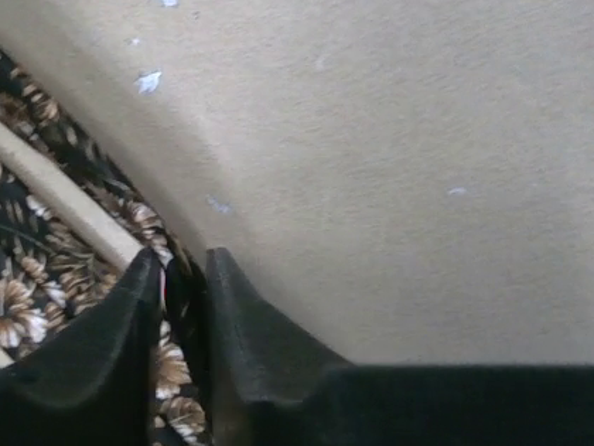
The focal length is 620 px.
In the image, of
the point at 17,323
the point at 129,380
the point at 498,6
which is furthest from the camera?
the point at 17,323

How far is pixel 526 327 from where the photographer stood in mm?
162

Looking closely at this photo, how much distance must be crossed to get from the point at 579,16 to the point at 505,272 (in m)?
0.060

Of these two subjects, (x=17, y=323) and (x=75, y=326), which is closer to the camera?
(x=75, y=326)

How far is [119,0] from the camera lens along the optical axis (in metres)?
0.150

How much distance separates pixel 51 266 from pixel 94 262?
0.013 meters

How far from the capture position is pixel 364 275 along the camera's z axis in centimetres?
16.2

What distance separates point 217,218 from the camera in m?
0.162

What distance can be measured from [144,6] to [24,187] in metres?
0.060

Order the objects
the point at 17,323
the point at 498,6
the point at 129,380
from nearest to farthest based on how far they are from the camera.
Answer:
the point at 129,380 < the point at 498,6 < the point at 17,323

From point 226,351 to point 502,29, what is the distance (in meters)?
0.103

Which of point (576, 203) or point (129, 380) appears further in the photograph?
point (576, 203)

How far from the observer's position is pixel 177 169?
0.160 m

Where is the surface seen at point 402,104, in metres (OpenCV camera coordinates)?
(0.024, -0.028, 0.152)

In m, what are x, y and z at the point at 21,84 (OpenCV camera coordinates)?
(-0.073, -0.037, 0.152)

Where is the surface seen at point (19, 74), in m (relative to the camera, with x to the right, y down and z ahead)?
(-0.074, -0.039, 0.152)

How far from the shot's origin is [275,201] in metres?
0.160

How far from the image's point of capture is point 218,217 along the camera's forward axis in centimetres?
16.2

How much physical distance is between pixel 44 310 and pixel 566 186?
13.9 centimetres

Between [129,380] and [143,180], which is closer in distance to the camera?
[129,380]

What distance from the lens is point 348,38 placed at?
0.489ft

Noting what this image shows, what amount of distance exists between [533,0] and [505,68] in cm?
1.6

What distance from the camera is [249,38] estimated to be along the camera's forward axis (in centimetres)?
15.1
